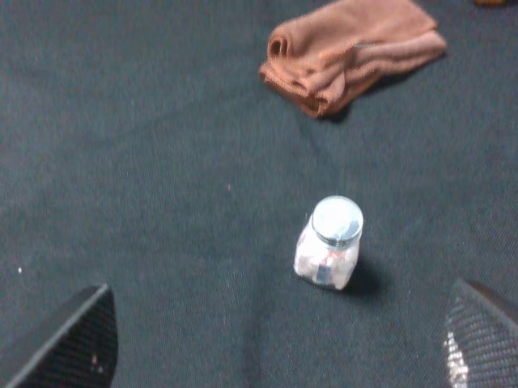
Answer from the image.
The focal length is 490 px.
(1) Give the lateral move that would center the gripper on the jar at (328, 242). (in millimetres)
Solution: 37 millimetres right
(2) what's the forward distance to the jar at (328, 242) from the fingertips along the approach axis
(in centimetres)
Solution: ~16.3 centimetres
